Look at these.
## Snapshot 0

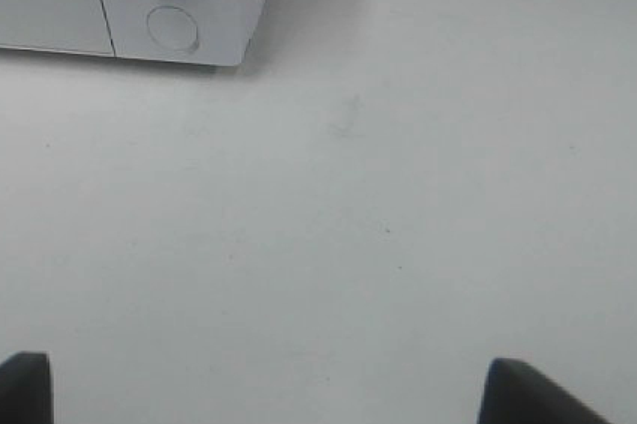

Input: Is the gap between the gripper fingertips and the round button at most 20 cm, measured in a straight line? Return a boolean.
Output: false
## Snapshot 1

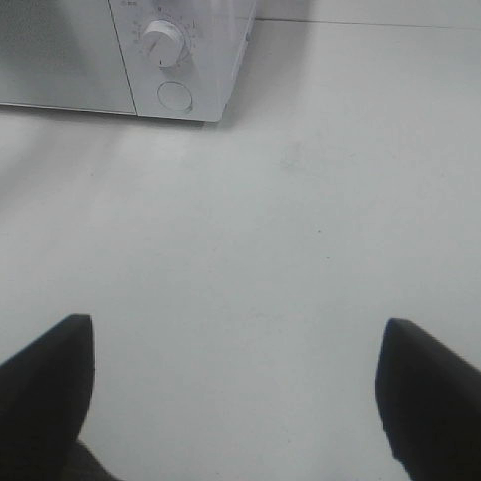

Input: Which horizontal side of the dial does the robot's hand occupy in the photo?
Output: right
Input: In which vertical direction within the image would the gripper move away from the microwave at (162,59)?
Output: down
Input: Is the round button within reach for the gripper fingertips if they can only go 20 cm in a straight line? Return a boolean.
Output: false
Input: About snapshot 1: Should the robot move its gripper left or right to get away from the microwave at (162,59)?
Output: right
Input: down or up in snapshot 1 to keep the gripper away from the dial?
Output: down
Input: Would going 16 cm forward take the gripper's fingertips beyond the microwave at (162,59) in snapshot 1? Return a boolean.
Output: false
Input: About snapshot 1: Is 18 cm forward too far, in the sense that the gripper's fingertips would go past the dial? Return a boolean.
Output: false
